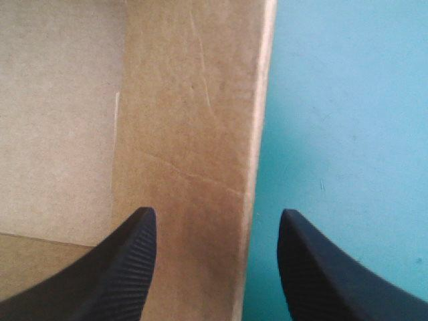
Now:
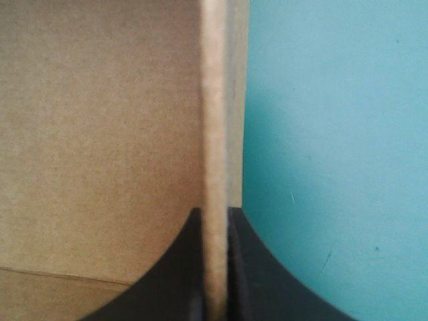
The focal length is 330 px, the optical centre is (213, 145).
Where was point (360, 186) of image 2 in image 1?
[412, 180]
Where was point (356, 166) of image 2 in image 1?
[411, 154]
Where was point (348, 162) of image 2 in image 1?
[403, 147]
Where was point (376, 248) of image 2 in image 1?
[416, 259]
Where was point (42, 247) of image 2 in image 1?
out of view
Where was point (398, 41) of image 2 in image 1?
out of view
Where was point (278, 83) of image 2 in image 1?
[323, 22]
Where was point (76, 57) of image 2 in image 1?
out of view
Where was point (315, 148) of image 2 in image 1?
[360, 124]
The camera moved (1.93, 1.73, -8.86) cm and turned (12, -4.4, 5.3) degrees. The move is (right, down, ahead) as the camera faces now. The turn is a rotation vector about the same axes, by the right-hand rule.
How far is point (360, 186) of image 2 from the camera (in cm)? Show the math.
Same point in image 1: (412, 180)
Lens distortion: small
Corrected for the turn = (412, 180) rotated by (-12, 4.4, -5.3) degrees = (464, 234)
Parallax in x = 464 - 360 = 104 px
Pixels from centre = 464 - 213 = 251 px
Depth = (focal length * move right - pixels from centre * move ahead) / parallax = (330 * 1.93 - 251 * (-8.86)) / 104 = (636.9 - (-2223.86)) / 104 = 2860.76 / 104 = 27.5 cm
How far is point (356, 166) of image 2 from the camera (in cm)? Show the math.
Same point in image 1: (411, 154)
Lens distortion: small
Corrected for the turn = (411, 154) rotated by (-12, 4.4, -5.3) degrees = (456, 206)
Parallax in x = 456 - 356 = 100 px
Pixels from centre = 456 - 213 = 243 px
Depth = (focal length * move right - pixels from centre * move ahead) / parallax = (330 * 1.93 - 243 * (-8.86)) / 100 = (636.9 - (-2152.98)) / 100 = 2789.88 / 100 = 27.9 cm
